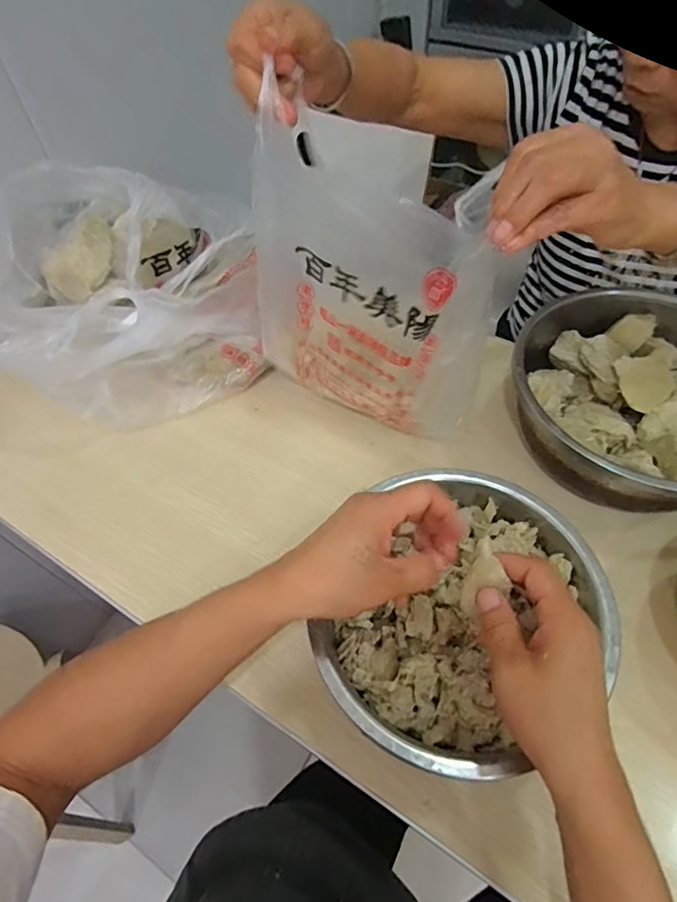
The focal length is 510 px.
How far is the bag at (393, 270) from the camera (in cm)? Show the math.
Edges: (265, 59), (448, 436)
True size ≈ 39.3 cm
Size in the image = sqrt((448 - 265)^2 + (436 - 59)^2) = 419 px
Distance = focal length * true size / size in the image = 510 * 39.3 / 419 = 47.8 cm
